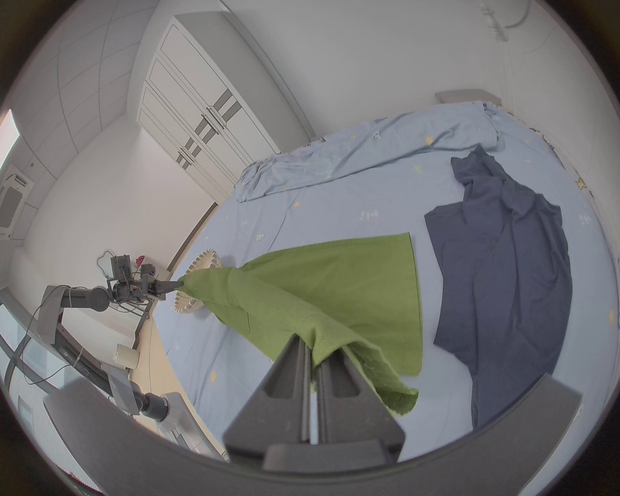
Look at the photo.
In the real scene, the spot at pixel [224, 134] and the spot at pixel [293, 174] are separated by 1050 millimeters, point to point.
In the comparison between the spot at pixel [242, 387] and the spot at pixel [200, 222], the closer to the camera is the spot at pixel [242, 387].
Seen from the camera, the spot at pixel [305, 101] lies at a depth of 1212 millimeters.
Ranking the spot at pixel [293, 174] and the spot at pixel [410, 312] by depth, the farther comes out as the spot at pixel [293, 174].
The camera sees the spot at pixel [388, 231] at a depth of 364 millimeters.
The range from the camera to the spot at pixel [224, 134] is 1212 millimeters.
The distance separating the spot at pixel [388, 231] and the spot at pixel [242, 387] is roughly 496 millimeters.
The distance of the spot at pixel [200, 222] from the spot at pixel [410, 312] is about 4090 millimeters.
